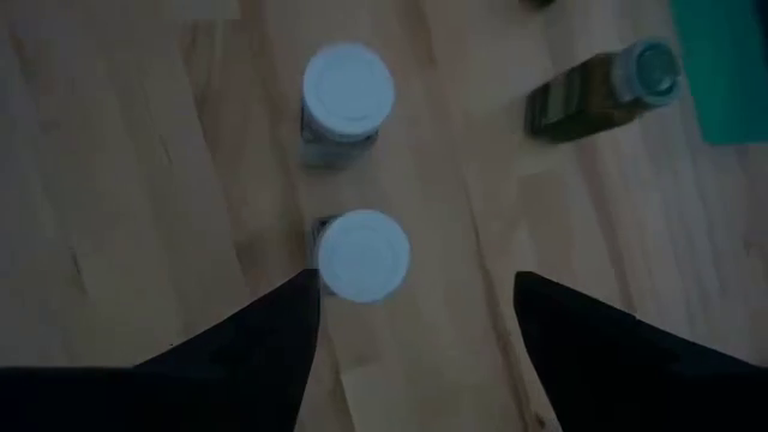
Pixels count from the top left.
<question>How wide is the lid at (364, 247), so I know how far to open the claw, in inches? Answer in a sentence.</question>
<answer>The width of the lid at (364, 247) is 1.7 in.</answer>
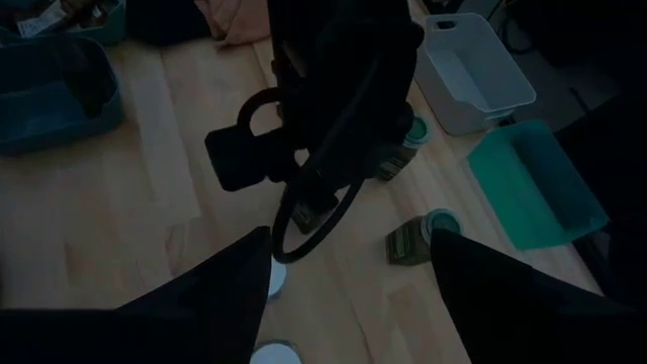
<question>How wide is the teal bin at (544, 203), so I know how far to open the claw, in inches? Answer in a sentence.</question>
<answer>The width of the teal bin at (544, 203) is 5.4 in.</answer>
